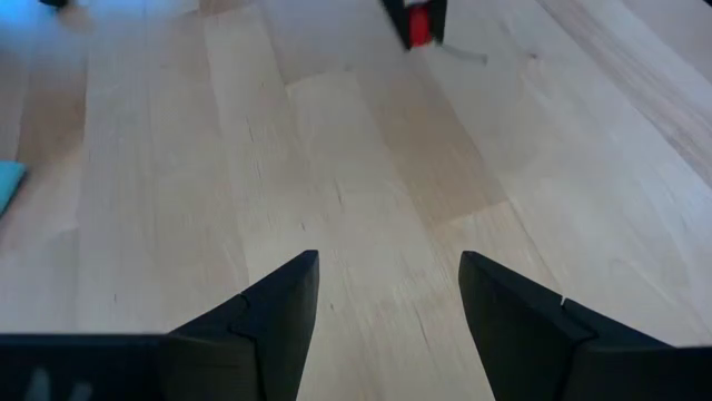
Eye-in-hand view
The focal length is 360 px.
Q: Work out how far the spot at column 249, row 155 is from the camera's viewpoint. Tell me briefly.
A: 22.5 centimeters from the camera.
Q: What's the depth of the spot at column 126, row 85 in this frame? Tell me briefly.
A: It's 26.7 centimeters away.
Q: Roughly how much farther back than the spot at column 504, row 281 is the spot at column 48, row 186? Tell me briefly.
A: Roughly 15.0 centimeters farther from the camera.
Q: Give the 3D distance separating the spot at column 126, row 85 and the spot at column 504, row 281. Tell me briefly.
A: About 29.8 centimeters apart.
